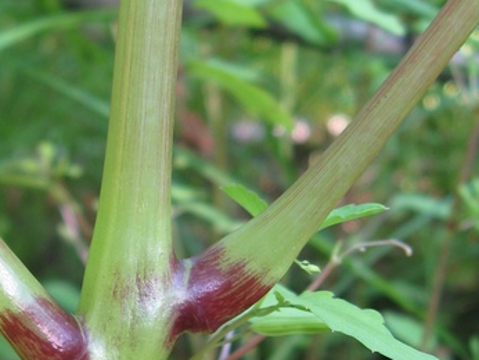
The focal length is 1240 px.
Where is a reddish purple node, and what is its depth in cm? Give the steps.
Position in the image: (215, 292)
Edges: (170, 330), (248, 267)
Apparent size = √((248 - 170)² + (330 - 267)²) = 100 px
Actual size ≈ 1.9 cm
Distance from the camera = focal length × actual size / apparent size = 1240 × 1.9 / 100 = 23.6 cm
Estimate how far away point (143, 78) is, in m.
0.23
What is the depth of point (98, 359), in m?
0.23
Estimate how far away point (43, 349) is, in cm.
22.8
